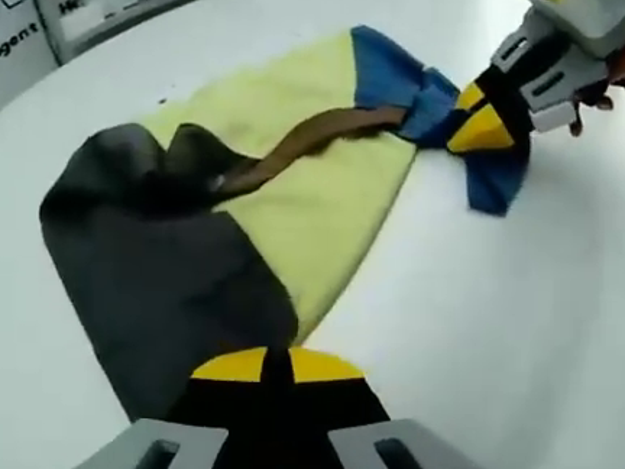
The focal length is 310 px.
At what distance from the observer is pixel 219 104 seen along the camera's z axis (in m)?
0.221

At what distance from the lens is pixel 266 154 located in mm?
197

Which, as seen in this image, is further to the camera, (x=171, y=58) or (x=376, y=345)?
(x=171, y=58)

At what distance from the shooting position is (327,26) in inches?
15.45

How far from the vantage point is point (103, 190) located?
15.7 cm

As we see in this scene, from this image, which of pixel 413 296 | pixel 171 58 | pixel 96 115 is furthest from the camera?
pixel 171 58

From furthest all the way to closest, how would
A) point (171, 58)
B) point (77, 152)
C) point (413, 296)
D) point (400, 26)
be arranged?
point (400, 26)
point (171, 58)
point (77, 152)
point (413, 296)

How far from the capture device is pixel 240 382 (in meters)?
0.081

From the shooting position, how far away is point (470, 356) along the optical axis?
0.121m

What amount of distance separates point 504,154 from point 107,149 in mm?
275

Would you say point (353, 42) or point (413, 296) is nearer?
point (413, 296)

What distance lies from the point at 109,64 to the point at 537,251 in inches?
25.36

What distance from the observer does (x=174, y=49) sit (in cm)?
38.6

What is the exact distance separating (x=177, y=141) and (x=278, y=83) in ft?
0.356

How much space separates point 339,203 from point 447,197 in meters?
0.070

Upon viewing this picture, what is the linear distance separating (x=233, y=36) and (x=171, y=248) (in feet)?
1.308

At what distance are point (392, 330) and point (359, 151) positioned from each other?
0.118 metres

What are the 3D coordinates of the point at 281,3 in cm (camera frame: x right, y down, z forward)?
(-5.6, -50.7, 53.7)

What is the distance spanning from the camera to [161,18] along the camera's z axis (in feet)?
2.013

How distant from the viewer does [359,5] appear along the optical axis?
0.496 m

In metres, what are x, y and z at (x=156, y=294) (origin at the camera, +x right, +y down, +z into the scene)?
(-0.074, 0.030, 0.132)

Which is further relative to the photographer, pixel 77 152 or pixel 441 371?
pixel 77 152

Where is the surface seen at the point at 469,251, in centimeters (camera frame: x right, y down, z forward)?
(8.7, 1.1, 15.5)
